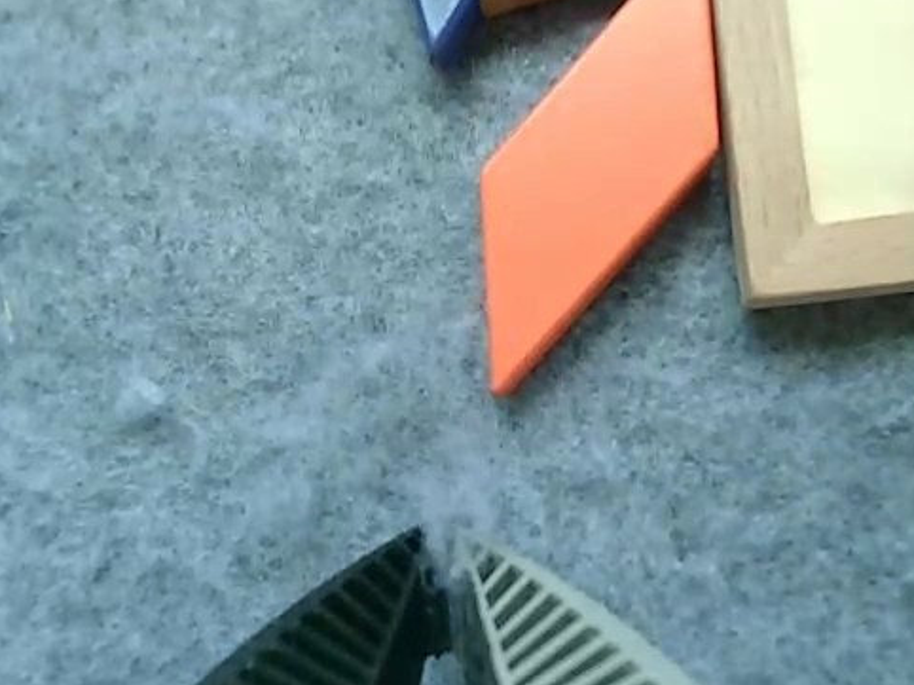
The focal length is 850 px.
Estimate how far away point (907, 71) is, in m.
0.127
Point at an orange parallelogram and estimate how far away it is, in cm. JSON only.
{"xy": [617, 143], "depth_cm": 12.6}
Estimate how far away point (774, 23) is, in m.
0.128
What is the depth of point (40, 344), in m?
0.147
